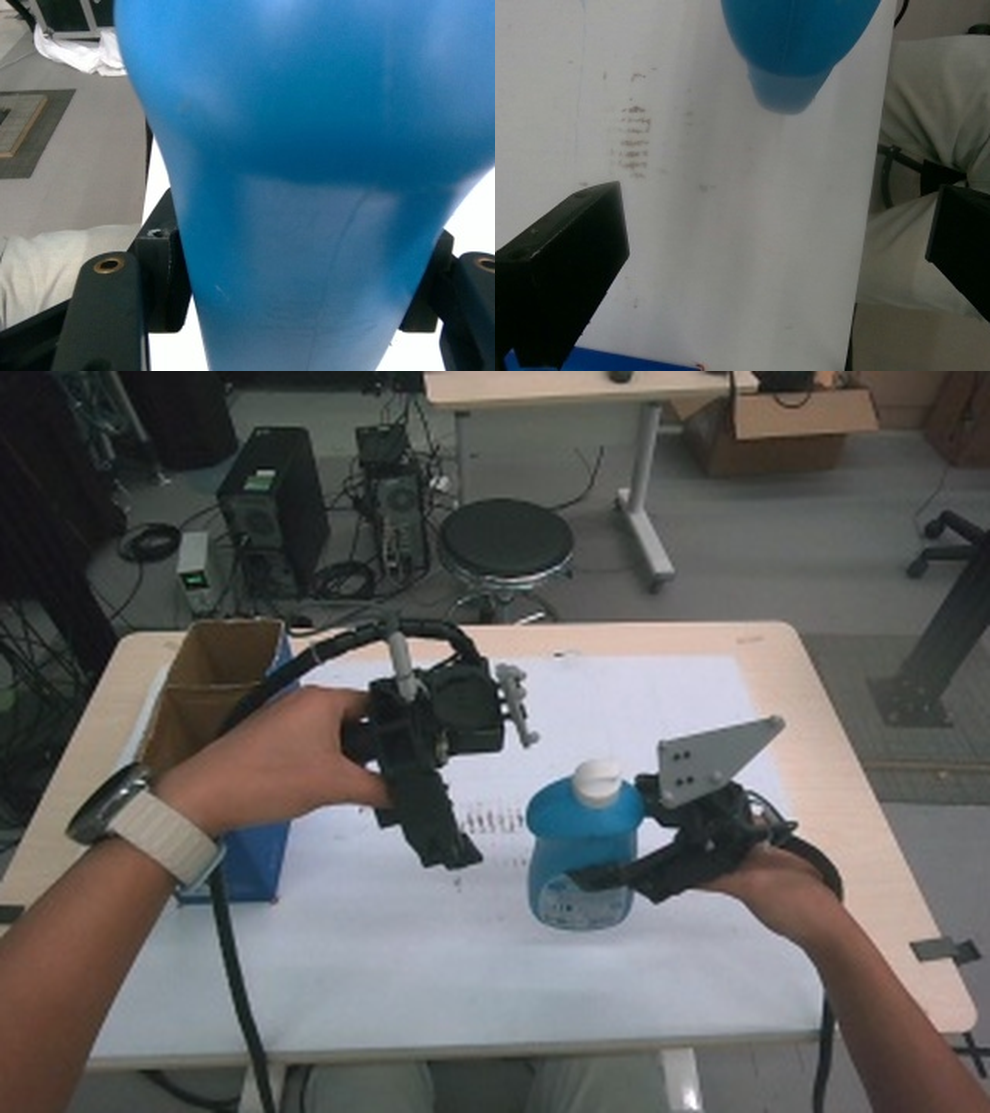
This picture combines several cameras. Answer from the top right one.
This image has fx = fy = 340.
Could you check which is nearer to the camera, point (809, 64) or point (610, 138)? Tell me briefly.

Point (809, 64), it seems.

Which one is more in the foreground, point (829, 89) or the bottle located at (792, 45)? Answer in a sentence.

The closer one is the bottle located at (792, 45).

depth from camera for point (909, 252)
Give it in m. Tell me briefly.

Around 0.451 meters.

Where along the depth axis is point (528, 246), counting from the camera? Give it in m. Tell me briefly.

0.065 meters, roughly.

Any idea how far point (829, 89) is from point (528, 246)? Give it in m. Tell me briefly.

approx 0.306 meters

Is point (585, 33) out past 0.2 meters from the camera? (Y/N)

Y

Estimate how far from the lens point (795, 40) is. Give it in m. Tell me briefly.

Roughly 0.099 meters from the viewpoint.

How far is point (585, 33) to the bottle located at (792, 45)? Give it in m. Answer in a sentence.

It's about 0.316 meters.

